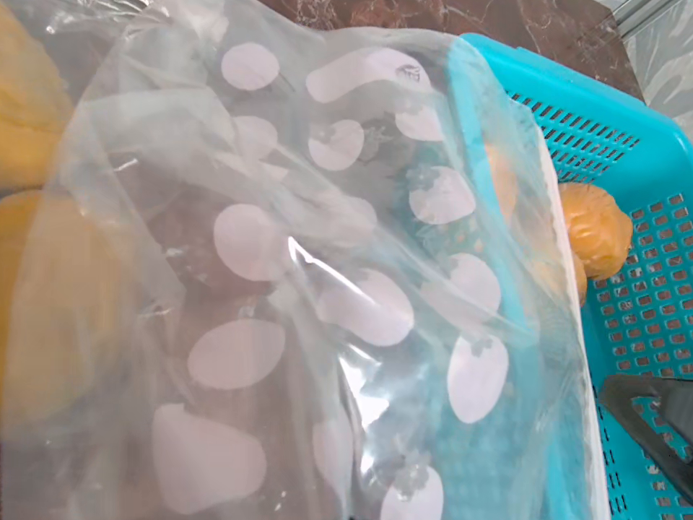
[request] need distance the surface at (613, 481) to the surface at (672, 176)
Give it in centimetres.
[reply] Roughly 22.1 cm in a straight line.
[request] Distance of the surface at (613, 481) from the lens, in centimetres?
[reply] The camera is 35.5 cm from the surface at (613, 481).
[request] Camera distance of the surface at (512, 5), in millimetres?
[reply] The depth is 527 mm.
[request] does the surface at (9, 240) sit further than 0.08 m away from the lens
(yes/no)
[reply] Yes.
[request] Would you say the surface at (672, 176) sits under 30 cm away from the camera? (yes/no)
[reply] No.
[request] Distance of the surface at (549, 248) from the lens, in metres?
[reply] The surface at (549, 248) sits about 0.234 m away.
